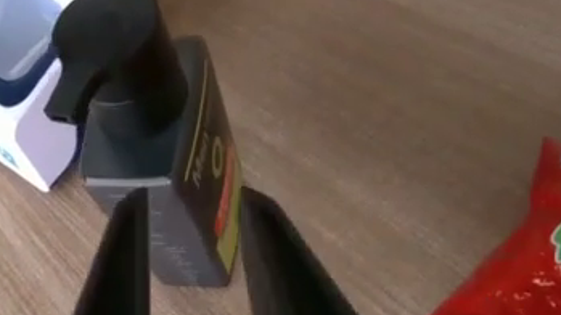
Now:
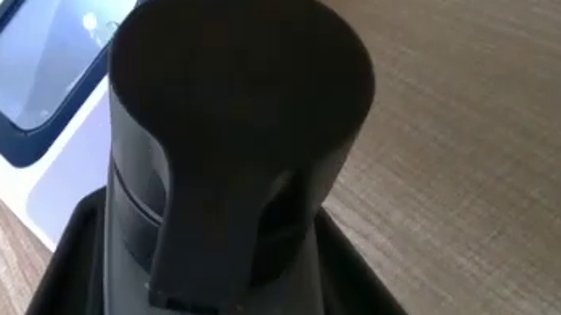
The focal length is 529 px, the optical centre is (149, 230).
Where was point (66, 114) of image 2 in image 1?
[40, 70]
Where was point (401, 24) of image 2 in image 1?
[267, 11]
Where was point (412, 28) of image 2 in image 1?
[274, 13]
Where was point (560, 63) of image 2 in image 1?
[362, 37]
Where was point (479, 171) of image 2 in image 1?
[315, 106]
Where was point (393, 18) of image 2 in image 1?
[262, 6]
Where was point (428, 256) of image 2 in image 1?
[285, 160]
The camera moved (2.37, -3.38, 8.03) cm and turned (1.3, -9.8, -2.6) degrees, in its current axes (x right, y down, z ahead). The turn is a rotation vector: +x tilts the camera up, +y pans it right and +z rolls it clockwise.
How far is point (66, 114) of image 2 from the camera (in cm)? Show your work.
Same point in image 1: (40, 70)
Lens distortion: small
With the camera's turn undone = (40, 70) rotated by (-1.3, 9.8, 2.6) degrees = (139, 83)
Disparity in x = 139 − 66 = 73 px
Pixels from centre = 139 − 149 = -10 px
Depth = (focal length × move right − pixels from centre × move ahead) ÷ disparity = (529 × 2.37 − (-10) × 8.03) ÷ 73 = (1253.73 − (-80.3)) ÷ 73 = 1334.03 ÷ 73 = 18.3 cm
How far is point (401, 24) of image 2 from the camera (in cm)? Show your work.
Same point in image 1: (267, 11)
Lens distortion: small
With the camera's turn undone = (267, 11) rotated by (-1.3, 9.8, 2.6) degrees = (375, 21)
Disparity in x = 375 − 401 = -26 px
Pixels from centre = 375 − 149 = 226 px
Depth = (focal length × move right − pixels from centre × move ahead) ÷ disparity = (529 × 2.37 − 226 × 8.03) ÷ (-26) = (1253.73 − 1814.78) ÷ (-26) = -561.05 ÷ (-26) = 21.6 cm
